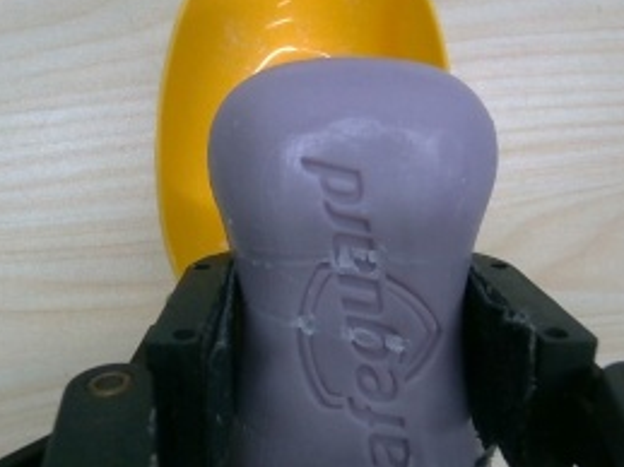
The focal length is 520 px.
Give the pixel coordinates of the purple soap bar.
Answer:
(352, 328)

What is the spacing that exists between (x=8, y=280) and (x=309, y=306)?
13.8 centimetres

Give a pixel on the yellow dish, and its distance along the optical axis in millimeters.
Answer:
(191, 121), 174 millimeters

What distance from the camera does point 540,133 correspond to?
203 millimetres

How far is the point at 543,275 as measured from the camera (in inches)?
7.92

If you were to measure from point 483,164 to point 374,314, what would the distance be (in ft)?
0.098

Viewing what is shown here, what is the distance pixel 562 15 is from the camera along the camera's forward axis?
206mm

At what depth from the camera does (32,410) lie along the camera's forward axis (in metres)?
0.174

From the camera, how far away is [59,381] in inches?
6.90

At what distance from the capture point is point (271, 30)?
0.180m

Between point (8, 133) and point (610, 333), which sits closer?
point (8, 133)

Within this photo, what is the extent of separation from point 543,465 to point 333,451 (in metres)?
0.030

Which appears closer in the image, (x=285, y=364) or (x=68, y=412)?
(x=68, y=412)

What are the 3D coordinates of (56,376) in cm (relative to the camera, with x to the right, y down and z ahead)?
(-8.8, 4.9, 17.5)

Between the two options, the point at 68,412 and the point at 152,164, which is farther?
the point at 152,164

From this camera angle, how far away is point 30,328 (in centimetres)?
17.4

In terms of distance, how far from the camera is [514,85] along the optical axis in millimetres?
202

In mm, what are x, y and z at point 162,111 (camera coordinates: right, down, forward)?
(-50, -41, 177)

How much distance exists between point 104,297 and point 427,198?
0.135 m
